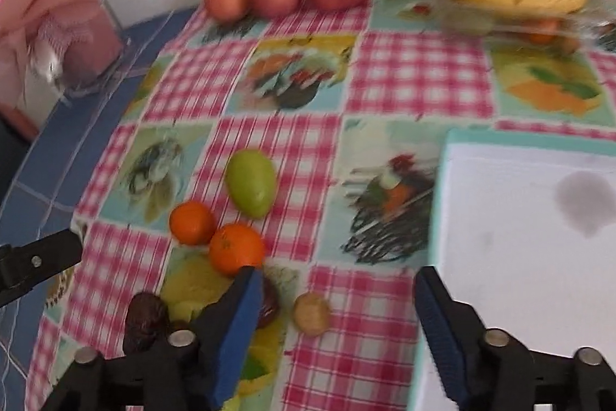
> Before I do anything, I need to know how wide the small tan round fruit at column 310, row 309 is. Tell me briefly.
21 mm or so.
> How far away does the small tan round fruit at column 310, row 309 sit from the point where this was shot? Answer in a sentence.
It's 185 mm away.
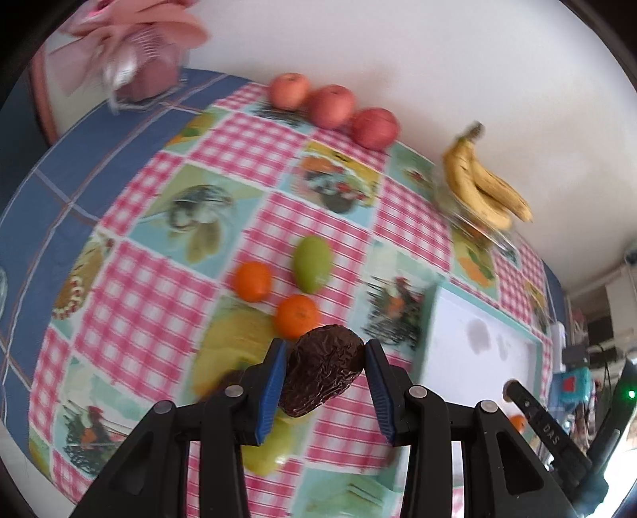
> Before I do anything, I need to know how wide the green fruit at column 313, row 254 is. Tell me briefly.
35 mm or so.
> How far away does the big wrinkled dark fruit at column 326, row 358 sit from the point where this was shot? Answer in a sentence.
It's 113 mm away.
